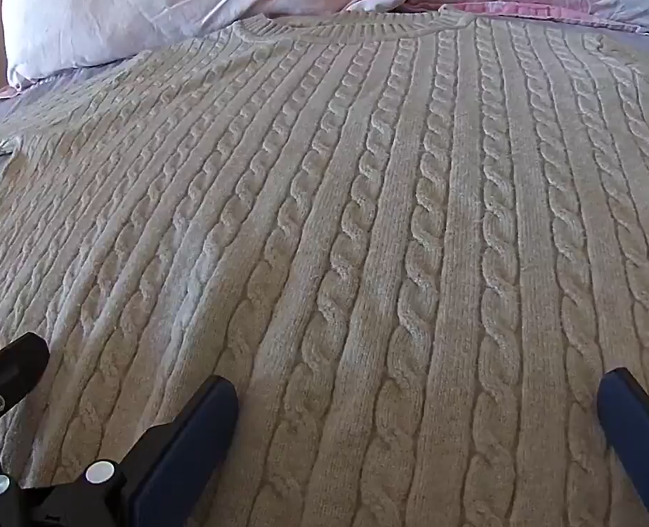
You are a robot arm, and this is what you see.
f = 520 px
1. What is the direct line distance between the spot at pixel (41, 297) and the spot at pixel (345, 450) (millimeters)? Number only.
122
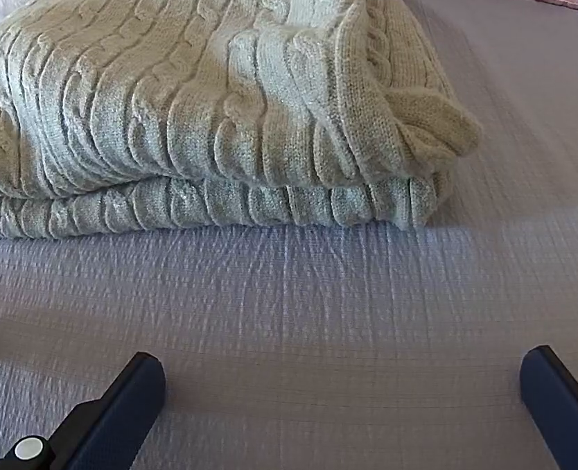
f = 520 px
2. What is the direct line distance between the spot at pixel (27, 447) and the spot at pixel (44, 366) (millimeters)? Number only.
50
